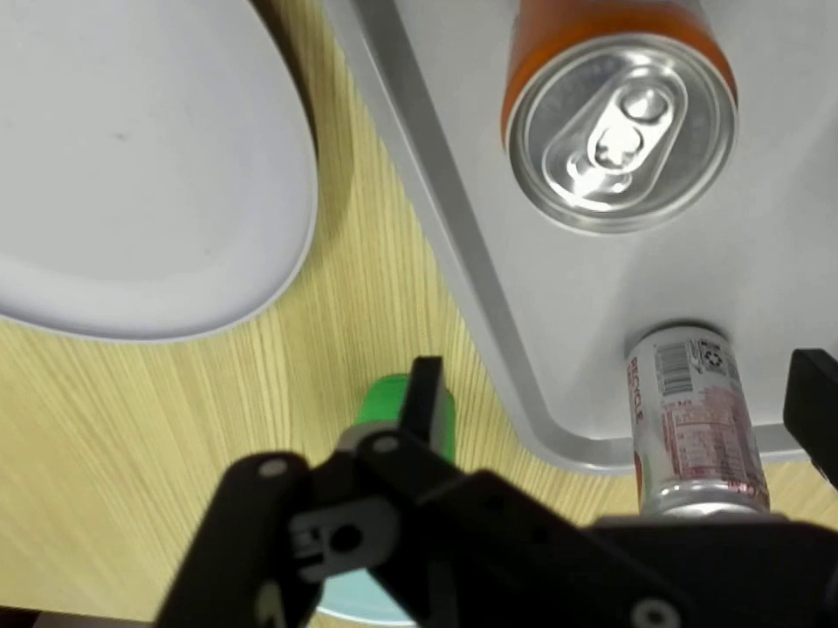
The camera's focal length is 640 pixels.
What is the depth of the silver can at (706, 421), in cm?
29.5
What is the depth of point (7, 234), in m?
0.321
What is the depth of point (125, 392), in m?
0.419
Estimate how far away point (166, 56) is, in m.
0.251
